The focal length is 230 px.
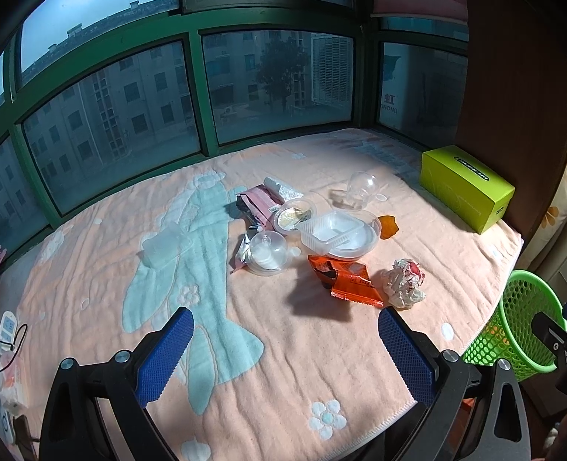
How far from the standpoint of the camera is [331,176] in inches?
20.15

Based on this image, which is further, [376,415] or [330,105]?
[330,105]

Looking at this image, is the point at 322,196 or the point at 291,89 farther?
the point at 291,89

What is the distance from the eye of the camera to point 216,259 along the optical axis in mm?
339

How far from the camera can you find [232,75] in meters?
0.56

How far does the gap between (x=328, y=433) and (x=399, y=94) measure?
3.956ft

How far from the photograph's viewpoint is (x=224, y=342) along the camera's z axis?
237 millimetres

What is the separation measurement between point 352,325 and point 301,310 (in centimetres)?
6.6

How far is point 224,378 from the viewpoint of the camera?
0.670ft

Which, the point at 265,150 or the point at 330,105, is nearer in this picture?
the point at 265,150

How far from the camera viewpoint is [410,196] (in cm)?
44.0

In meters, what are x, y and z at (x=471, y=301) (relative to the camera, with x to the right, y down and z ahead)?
(0.277, 0.099, 0.235)

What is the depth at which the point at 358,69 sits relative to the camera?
684 mm

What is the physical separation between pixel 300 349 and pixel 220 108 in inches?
26.47

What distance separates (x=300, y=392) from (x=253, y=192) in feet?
1.07

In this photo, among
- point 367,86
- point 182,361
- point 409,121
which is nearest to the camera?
point 182,361

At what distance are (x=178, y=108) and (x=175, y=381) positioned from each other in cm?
66.2

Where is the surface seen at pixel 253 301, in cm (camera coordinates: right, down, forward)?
(-3.9, 9.1, 28.0)

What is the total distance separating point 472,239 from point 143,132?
86.2 centimetres

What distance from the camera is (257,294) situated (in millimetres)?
288

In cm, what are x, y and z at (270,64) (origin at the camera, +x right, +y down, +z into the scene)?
(-4.1, -53.3, 58.4)

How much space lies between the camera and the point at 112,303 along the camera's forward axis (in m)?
0.28

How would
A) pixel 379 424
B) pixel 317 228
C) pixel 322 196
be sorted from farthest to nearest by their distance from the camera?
pixel 322 196, pixel 317 228, pixel 379 424
